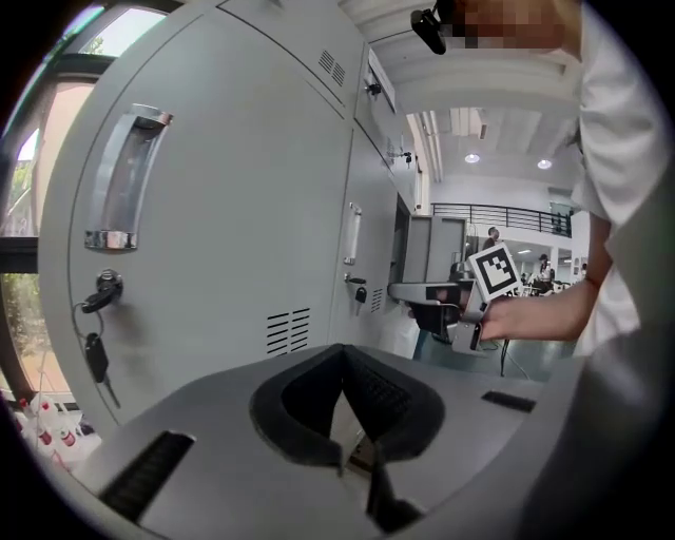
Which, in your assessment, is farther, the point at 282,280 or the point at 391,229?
the point at 391,229

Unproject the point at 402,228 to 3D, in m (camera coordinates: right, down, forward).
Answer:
(0.305, -0.201, 0.741)

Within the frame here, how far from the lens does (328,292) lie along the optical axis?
0.25m

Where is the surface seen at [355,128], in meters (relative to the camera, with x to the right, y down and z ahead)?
(0.030, -0.273, 0.248)

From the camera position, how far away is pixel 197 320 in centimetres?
10.6

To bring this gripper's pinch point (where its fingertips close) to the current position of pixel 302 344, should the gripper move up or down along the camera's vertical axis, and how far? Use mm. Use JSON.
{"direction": "down", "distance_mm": 55}

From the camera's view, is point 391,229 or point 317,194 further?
point 391,229

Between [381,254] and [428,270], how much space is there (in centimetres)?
37.8

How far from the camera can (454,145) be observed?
11.696ft

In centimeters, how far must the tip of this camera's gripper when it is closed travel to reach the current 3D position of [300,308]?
11.2

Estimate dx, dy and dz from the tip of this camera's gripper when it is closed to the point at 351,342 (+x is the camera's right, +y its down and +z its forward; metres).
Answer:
(0.018, 0.112, 0.232)

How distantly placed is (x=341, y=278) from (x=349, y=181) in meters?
0.17

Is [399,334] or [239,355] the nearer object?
[239,355]

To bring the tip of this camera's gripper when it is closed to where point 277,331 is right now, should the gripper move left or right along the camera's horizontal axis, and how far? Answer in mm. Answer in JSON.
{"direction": "left", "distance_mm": 83}

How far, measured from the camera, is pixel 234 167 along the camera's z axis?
11.3 centimetres

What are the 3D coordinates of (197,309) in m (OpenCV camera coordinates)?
(-0.120, 0.034, 0.106)

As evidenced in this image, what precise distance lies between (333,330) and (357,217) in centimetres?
21.3

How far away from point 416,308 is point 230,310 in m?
0.27

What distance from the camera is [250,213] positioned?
0.14 m

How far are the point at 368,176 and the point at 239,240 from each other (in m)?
0.29

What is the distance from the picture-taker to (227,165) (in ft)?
0.35

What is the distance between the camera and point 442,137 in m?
3.43

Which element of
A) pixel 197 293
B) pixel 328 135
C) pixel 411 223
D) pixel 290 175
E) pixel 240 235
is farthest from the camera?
pixel 411 223

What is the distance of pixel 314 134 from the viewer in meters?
0.18

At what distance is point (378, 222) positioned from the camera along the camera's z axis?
371 mm

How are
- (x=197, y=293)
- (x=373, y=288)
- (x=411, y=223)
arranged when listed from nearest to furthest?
1. (x=197, y=293)
2. (x=373, y=288)
3. (x=411, y=223)

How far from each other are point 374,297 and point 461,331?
0.24 meters
